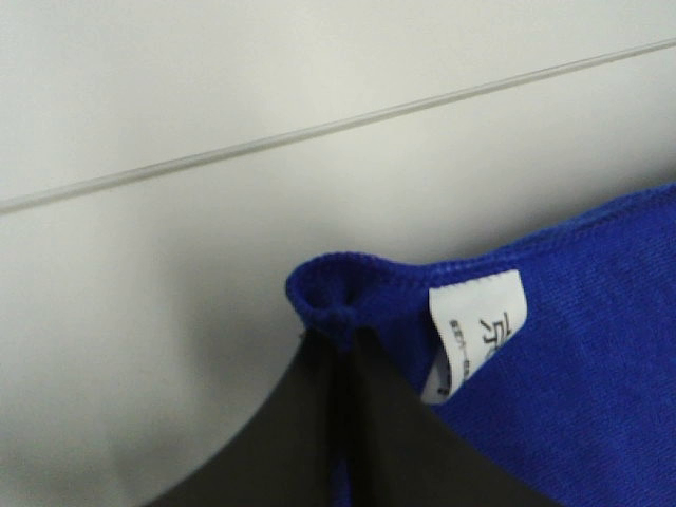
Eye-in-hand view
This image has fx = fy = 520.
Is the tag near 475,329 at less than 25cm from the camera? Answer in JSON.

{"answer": true}

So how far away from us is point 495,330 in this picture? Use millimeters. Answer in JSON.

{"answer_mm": 146}

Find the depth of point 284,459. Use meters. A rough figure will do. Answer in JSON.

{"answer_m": 0.07}

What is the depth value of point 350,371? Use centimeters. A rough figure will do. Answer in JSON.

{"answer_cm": 10}

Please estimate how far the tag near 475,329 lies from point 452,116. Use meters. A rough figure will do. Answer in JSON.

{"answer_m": 0.10}

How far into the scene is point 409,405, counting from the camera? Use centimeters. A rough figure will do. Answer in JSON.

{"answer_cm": 8}

